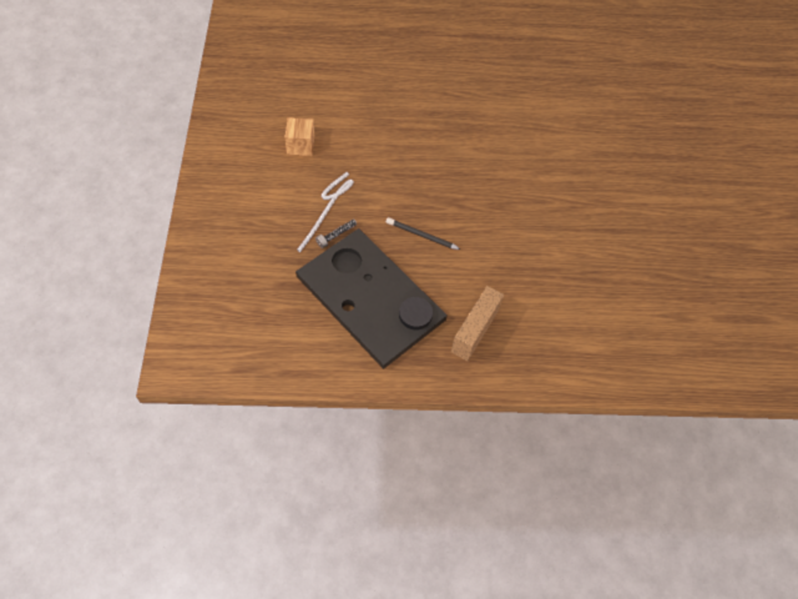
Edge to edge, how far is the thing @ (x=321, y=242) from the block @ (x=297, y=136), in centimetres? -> 16.5 centimeters
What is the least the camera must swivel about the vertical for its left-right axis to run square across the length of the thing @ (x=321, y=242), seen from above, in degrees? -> 47 deg
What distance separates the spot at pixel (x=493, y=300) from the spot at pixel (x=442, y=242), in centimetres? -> 15.8 centimeters
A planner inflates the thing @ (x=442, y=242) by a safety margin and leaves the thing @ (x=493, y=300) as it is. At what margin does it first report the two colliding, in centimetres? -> 10.2 centimeters
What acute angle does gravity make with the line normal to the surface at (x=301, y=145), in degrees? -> 90 deg
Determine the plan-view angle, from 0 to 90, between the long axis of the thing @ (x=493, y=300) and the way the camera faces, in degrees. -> 26 deg
